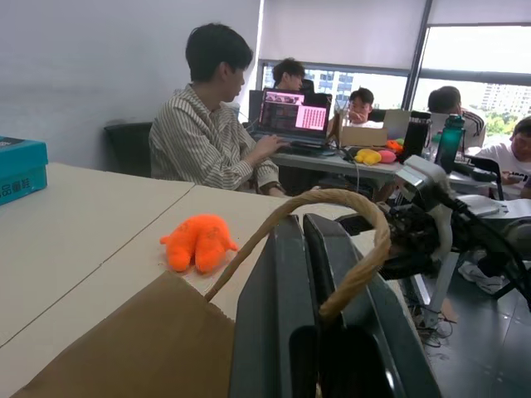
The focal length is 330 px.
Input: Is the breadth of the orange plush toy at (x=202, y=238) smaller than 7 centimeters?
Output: no
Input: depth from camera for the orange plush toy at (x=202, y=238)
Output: 48.3 centimeters
